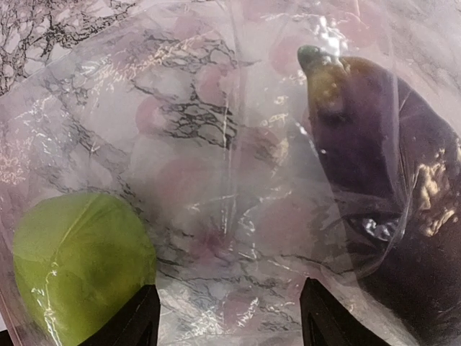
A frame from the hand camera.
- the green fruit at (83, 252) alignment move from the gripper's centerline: 5.3 centimeters to the left and 2.7 centimeters up
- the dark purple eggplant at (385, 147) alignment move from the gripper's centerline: 8.6 centimeters to the right and 4.7 centimeters up
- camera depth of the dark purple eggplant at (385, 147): 11.7 centimeters
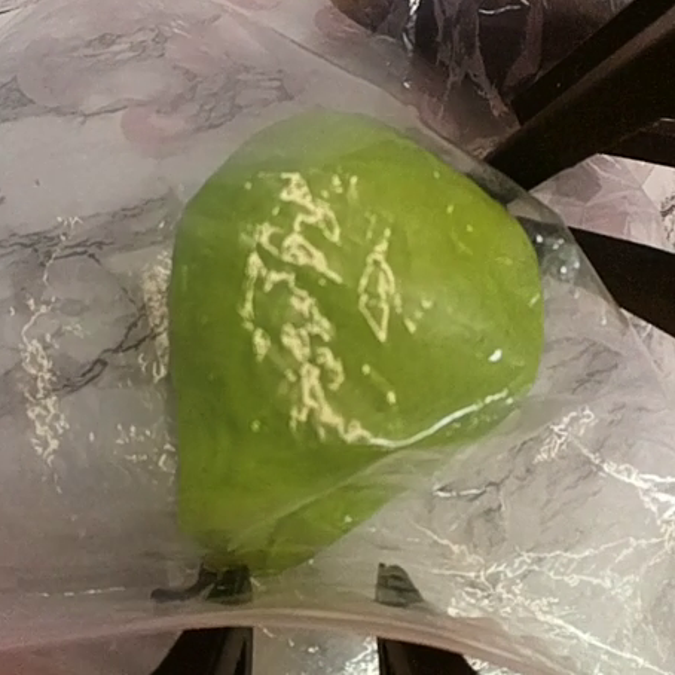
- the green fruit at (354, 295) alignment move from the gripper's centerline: 0.5 centimeters to the right and 6.2 centimeters up
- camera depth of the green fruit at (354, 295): 7.1 centimeters
